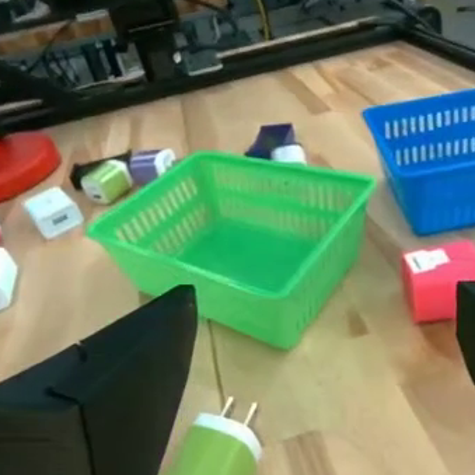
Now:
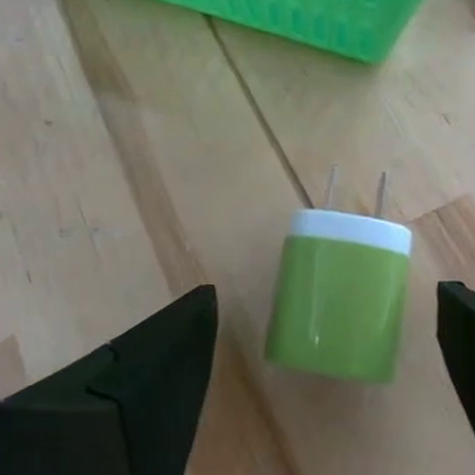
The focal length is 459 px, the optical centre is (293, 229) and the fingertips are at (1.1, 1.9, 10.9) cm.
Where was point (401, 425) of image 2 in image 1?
out of view
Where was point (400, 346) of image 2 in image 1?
out of view
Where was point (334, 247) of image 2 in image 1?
[208, 433]
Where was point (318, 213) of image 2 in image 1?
[207, 415]
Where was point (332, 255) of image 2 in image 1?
[205, 436]
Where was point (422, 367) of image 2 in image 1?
out of view
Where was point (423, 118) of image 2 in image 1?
[305, 382]
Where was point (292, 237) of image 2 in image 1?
[192, 426]
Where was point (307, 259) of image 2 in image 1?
[193, 439]
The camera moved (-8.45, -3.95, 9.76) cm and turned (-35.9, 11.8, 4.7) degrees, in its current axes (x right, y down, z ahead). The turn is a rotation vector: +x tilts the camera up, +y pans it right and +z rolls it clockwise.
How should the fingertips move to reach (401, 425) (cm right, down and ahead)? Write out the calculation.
In image 1: out of view, so can't triangulate
Depth by eye ≈ 11.5 cm
Right of the camera = (x − centre x) × depth / focal length = (401 − 293) × 11.5 / 459 = 2.7 cm
Down from the camera = (y − centre y) × depth / focal length = (425 − 229) × 11.5 / 459 = 4.9 cm
From the fingertips = (right, down, depth) − fingertips = (2.7, 4.9, 11.5) − (1.1, 1.9, 10.9) = (1.6, 3.0, 0.6) cm
Would closing now pinch that exact spot? no
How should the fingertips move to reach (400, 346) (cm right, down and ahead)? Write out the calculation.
In image 1: out of view, so can't triangulate
Depth by eye ≈ 12.1 cm
Right of the camera = (x − centre x) × depth / focal length = (400 − 293) × 12.1 / 459 = 2.8 cm
Down from the camera = (y − centre y) × depth / focal length = (346 − 229) × 12.1 / 459 = 3.1 cm
From the fingertips = (right, down, depth) − fingertips = (2.8, 3.1, 12.1) − (1.1, 1.9, 10.9) = (1.7, 1.2, 1.2) cm
Would closing now pinch that exact spot? maybe
